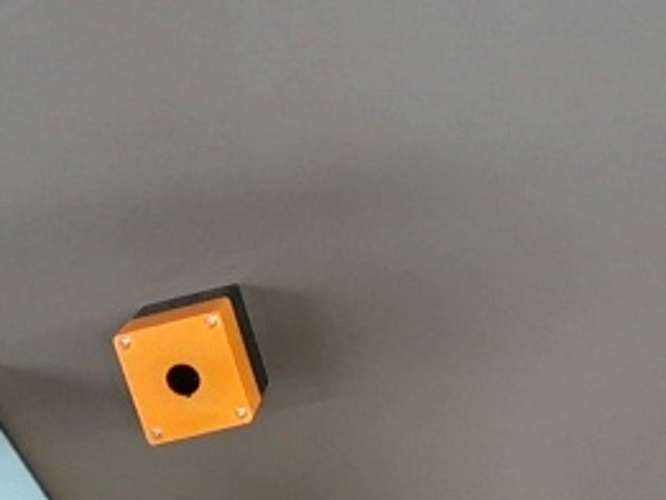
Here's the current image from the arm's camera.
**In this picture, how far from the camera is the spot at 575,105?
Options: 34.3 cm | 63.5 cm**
63.5 cm

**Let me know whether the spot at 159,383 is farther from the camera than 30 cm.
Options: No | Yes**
Yes

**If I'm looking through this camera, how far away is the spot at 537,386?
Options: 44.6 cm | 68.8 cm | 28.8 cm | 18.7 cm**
68.8 cm

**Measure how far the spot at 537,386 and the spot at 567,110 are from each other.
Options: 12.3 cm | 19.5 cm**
19.5 cm

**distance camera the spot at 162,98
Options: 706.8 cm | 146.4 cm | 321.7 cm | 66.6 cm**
66.6 cm

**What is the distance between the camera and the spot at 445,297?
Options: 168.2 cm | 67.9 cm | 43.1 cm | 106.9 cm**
67.9 cm

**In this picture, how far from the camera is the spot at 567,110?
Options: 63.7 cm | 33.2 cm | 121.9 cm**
63.7 cm

